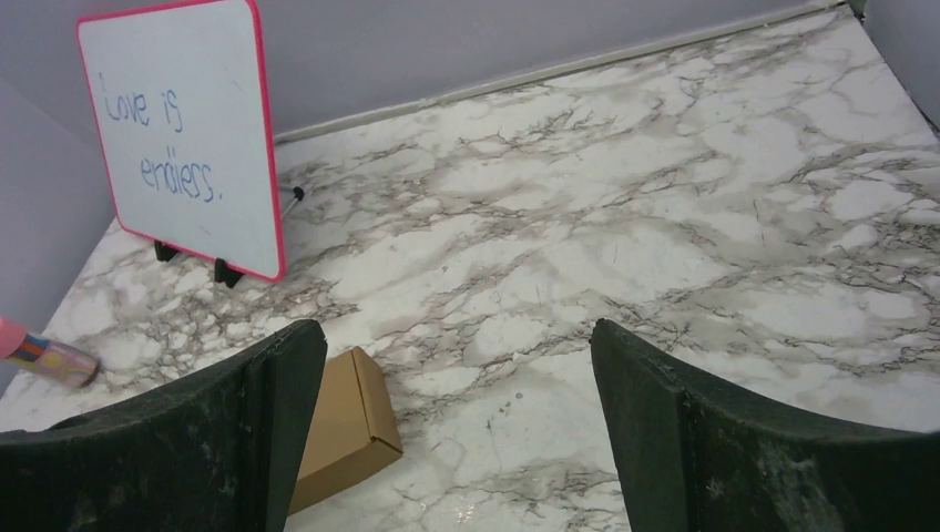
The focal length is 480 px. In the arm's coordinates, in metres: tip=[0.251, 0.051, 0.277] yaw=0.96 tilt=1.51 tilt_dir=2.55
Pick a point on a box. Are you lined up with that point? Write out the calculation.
Box: pixel (354, 440)
Spot straight below the gripper: (585, 499)
Gap right in the picture ≈ -0.171 m
Gap up in the picture ≈ 0.045 m
Picture right, in the arm's axes = (cos(yaw), sin(yaw)) = (cos(0.96), sin(0.96)) = (0.574, 0.819)
Picture up, in the arm's axes = (-sin(yaw), cos(yaw)) = (-0.819, 0.574)
Move = gap right × picture right + gap up × picture up = -0.171 × (0.574, 0.819) + 0.045 × (-0.819, 0.574) = (-0.135, -0.114) m
Goal = tip + move = (0.251, 0.051) + (-0.135, -0.114) = (0.116, -0.063) m
Length of the move = √((-0.135)² + (-0.114)²) = 0.177 m
Lined up (within 0.02 m)? 0.177 ≥ 0.02, so no
